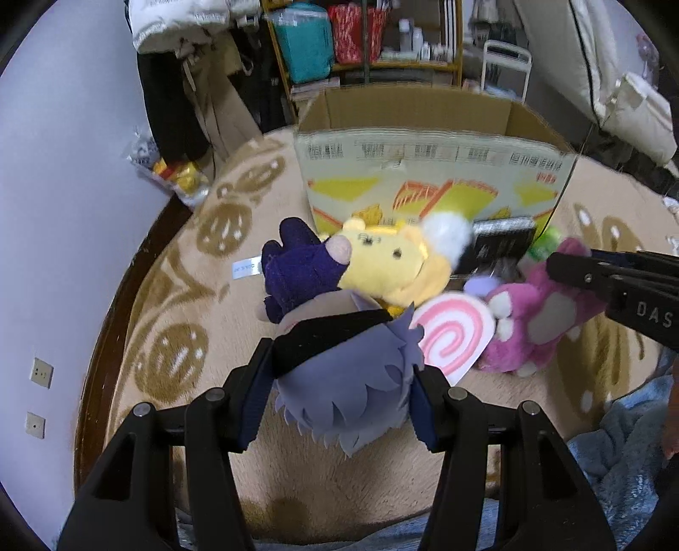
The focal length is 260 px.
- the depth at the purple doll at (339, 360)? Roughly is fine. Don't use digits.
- nine centimetres
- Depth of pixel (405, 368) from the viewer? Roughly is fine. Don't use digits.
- nine centimetres
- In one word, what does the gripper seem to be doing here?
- Grasping
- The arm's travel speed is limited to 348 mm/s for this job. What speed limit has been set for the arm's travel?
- The arm's travel speed is limited to 348 mm/s.
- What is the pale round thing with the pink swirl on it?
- It looks like a soft toy or cushion shaped like a swirled lollipop.
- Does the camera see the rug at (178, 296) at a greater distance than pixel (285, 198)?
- nope
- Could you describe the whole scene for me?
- A black two-fingered gripper is reaching toward a pile of colourful soft items lying on a tan cloth with brown patterns. A large open cardboard box stands just behind the pile, and another dark gripper arm comes in from the right. In the background there are hanging clothes and a shelf with bags and bottles.
